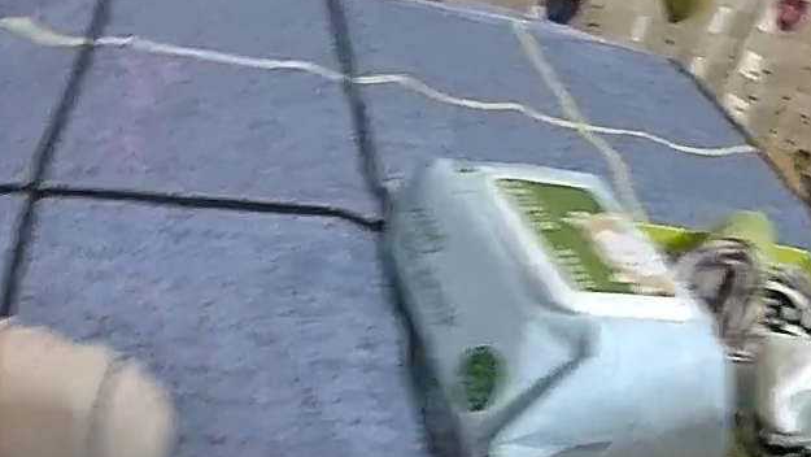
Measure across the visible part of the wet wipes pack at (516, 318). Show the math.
Physical span ~ 10.0 cm
Edges: (427, 354), (666, 260)
Span in the image = sqrt((666 - 427)**2 + (354 - 260)**2) = 257 px
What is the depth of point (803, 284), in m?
0.456
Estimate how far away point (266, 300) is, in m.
0.315
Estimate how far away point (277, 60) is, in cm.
46.3
